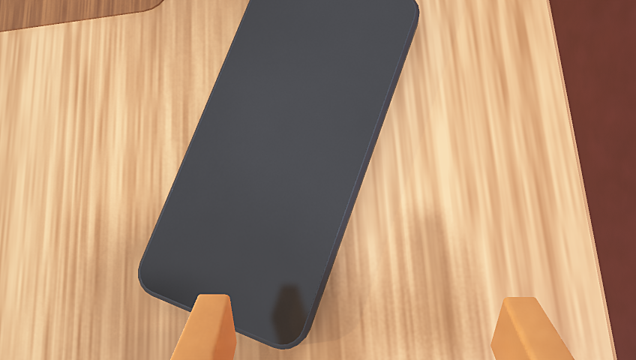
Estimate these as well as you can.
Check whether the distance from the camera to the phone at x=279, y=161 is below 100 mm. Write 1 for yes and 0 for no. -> 0
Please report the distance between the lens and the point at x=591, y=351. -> The point at x=591, y=351 is at a depth of 158 mm.
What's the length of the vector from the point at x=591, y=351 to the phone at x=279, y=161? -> The point at x=591, y=351 and the phone at x=279, y=161 are 134 mm apart.
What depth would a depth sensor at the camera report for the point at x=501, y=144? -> In camera coordinates, the point at x=501, y=144 has a depth of 177 mm.
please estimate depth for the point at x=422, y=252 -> Seen from the camera, the point at x=422, y=252 lies at a depth of 173 mm.
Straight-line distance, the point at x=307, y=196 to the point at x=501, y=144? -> Measured in 3D, the distance from the point at x=307, y=196 to the point at x=501, y=144 is 80 mm.
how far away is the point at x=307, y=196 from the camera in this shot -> The camera depth at the point at x=307, y=196 is 176 mm.
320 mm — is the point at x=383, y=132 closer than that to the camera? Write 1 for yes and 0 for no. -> 1
